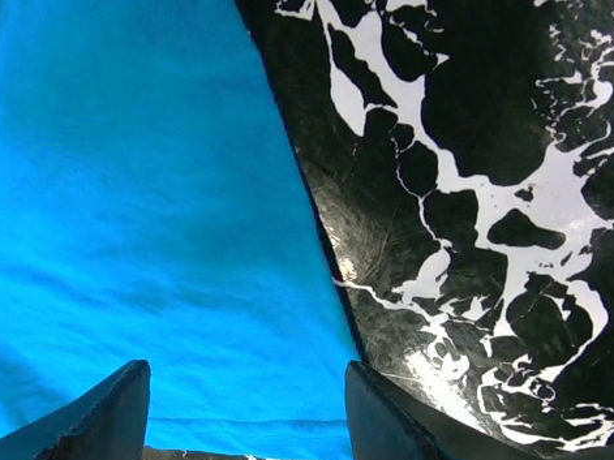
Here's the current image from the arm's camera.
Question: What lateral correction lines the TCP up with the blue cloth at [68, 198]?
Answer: 2.0 inches left to line up with the blue cloth.

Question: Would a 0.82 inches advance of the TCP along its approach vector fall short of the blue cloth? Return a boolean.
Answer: true

